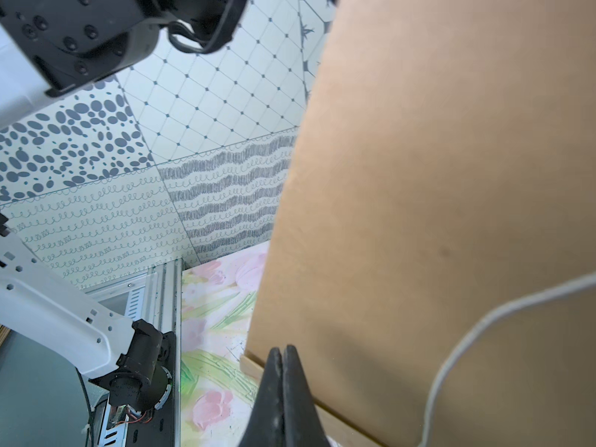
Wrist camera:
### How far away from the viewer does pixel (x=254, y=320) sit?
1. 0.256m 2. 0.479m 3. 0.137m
3. 0.137m

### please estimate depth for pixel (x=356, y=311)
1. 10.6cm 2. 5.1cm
1. 10.6cm

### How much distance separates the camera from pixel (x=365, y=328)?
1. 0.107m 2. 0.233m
1. 0.107m

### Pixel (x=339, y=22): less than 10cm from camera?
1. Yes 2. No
1. Yes

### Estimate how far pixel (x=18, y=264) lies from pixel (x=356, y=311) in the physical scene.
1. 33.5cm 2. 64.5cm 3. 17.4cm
1. 33.5cm

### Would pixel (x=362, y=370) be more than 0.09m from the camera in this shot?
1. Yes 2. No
1. Yes

